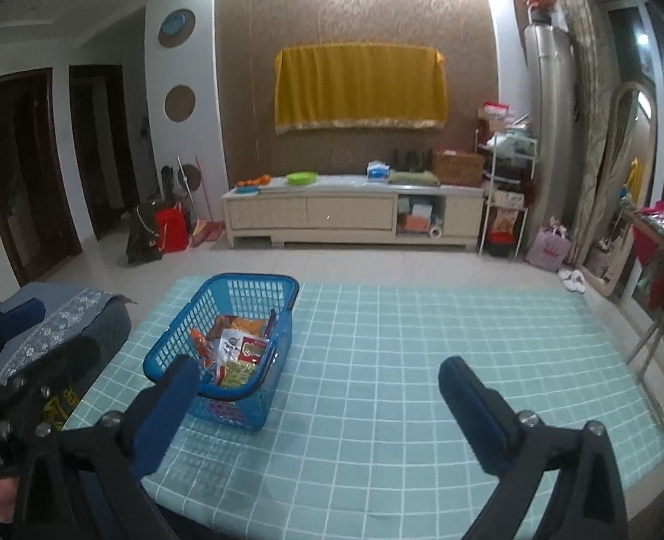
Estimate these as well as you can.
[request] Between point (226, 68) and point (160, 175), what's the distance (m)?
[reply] Around 0.99 metres
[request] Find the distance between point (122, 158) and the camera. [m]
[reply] Around 2.58 metres
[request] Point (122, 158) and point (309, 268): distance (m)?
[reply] Around 2.90 metres
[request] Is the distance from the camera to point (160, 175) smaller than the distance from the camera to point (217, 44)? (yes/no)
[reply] No
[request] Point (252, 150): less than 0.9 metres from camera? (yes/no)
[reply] No
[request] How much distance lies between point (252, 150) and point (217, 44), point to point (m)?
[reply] Around 0.91 metres
